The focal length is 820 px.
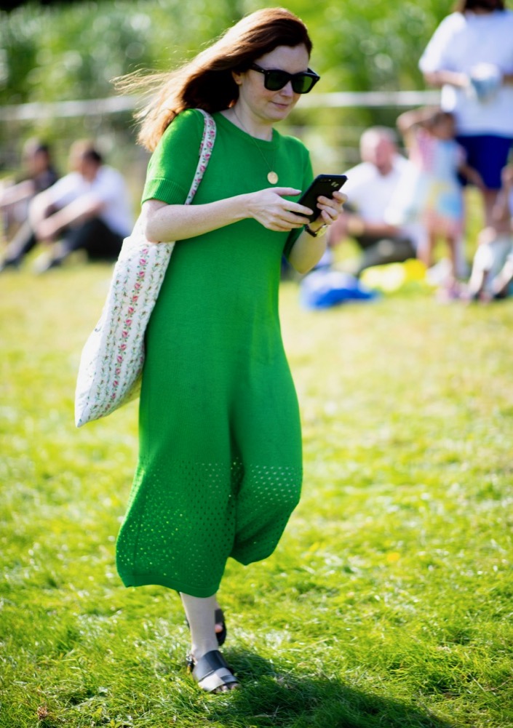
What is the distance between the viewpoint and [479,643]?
2.81 meters

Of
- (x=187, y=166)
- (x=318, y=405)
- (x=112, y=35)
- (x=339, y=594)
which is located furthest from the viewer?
(x=112, y=35)

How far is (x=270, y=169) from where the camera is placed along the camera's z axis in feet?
8.95

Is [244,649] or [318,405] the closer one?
[244,649]

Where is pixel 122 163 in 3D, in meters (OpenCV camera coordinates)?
(-2.37, -3.55, 14.52)

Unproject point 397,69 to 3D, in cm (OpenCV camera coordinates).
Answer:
(216, -450, 1253)

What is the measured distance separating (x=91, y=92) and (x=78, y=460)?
15917mm

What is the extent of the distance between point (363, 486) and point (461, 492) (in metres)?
0.50

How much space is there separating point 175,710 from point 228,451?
84 centimetres

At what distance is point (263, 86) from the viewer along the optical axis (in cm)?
261

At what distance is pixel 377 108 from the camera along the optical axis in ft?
38.9

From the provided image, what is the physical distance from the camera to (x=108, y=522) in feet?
12.9

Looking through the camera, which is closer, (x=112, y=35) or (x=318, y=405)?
(x=318, y=405)

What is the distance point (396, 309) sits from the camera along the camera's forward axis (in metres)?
7.31

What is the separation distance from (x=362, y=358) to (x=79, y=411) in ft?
12.1

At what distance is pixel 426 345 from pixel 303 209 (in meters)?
3.90

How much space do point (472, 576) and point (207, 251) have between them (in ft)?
5.49

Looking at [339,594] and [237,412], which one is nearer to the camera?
[237,412]

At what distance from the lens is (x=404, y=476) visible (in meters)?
4.20

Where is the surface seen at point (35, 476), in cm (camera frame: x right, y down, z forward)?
(-122, 62, 451)

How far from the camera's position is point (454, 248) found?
7.77 meters

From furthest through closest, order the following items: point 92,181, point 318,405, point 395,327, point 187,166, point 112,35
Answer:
point 112,35 → point 92,181 → point 395,327 → point 318,405 → point 187,166

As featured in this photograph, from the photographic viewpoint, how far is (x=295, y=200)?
288 cm
